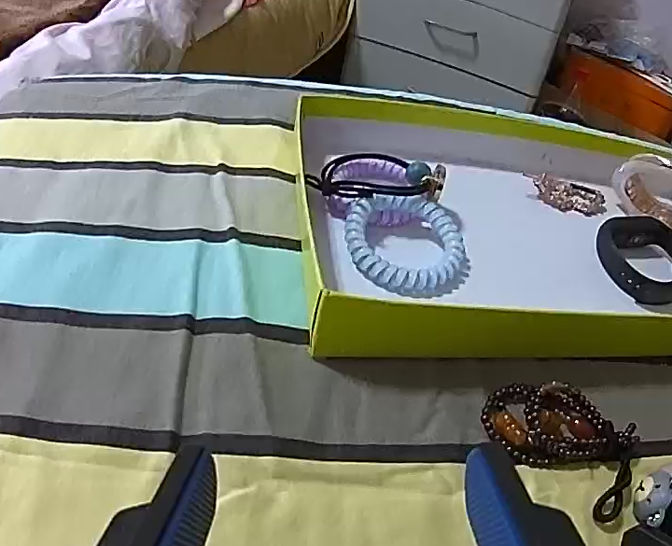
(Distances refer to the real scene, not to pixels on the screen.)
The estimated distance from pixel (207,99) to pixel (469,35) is 78 cm.
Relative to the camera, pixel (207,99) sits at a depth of 34 cm.
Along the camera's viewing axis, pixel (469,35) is 97 cm out.
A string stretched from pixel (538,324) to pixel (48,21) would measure 59 cm.
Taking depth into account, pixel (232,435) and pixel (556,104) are 111 cm apart.
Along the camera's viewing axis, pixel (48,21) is 53 cm out.
